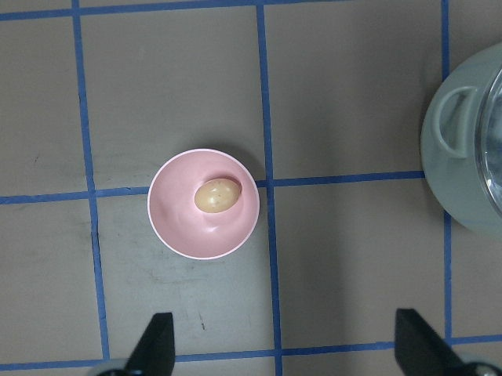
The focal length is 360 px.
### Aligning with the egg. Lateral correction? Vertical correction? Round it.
Move the gripper 6 cm left and 2 cm up.

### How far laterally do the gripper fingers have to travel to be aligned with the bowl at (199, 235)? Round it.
About 8 cm left, I think.

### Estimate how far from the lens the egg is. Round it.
Depth: 46 cm.

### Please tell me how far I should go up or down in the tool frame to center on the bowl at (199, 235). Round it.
In the gripper's own frame, the vertical correction needed to align with the bowl at (199, 235) is 4 cm down.

